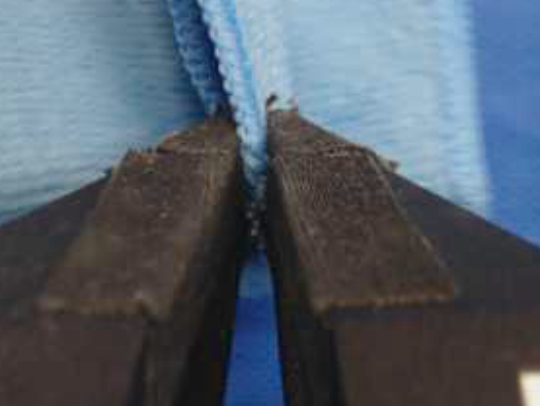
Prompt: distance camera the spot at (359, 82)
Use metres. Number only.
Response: 0.16

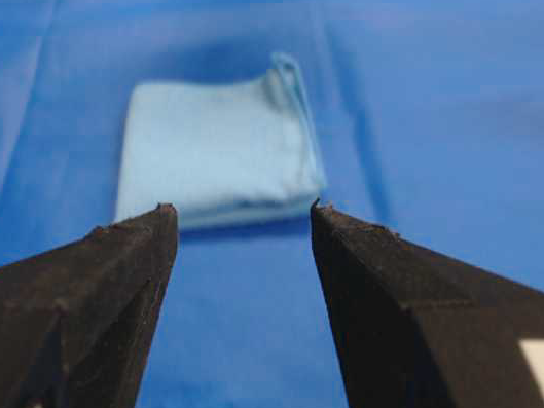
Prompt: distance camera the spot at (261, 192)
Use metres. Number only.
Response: 0.46

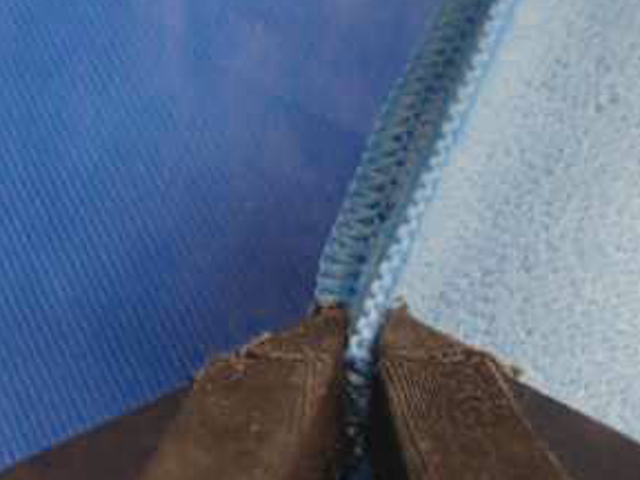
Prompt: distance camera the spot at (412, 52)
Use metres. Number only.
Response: 0.21

